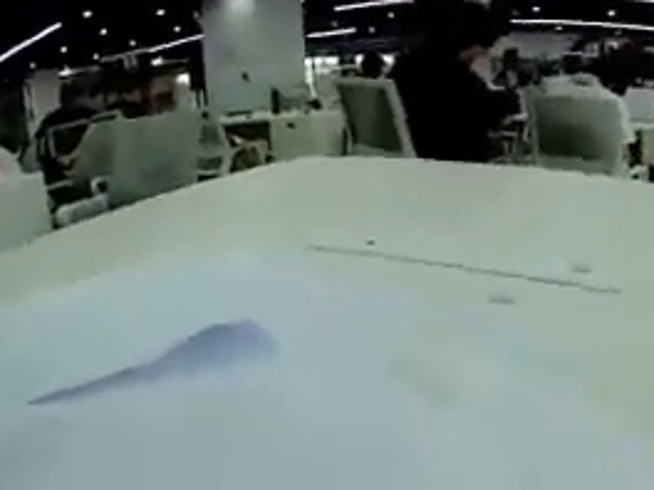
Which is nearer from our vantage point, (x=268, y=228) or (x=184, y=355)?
(x=184, y=355)

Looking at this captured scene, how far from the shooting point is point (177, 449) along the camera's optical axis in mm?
222

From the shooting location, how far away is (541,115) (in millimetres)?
2216

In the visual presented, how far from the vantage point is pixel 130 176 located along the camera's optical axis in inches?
85.92

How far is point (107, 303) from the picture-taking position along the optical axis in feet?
1.327

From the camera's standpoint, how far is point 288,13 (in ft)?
18.665

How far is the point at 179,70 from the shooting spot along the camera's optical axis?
5.363 m

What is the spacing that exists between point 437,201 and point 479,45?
4.579 ft

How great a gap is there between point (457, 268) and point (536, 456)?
243 mm

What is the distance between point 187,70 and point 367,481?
5.980m

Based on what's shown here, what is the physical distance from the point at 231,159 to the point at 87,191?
3.373ft

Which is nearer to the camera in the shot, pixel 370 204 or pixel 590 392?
pixel 590 392

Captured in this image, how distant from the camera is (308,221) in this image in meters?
0.614

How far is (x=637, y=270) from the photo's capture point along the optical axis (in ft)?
1.311

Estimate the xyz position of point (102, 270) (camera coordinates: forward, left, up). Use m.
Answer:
(0.503, 0.231, -0.020)

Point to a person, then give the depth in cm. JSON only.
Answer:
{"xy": [459, 97], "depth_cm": 179.6}

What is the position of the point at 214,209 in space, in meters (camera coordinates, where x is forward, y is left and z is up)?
(0.726, 0.159, 0.053)

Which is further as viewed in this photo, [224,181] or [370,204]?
[224,181]
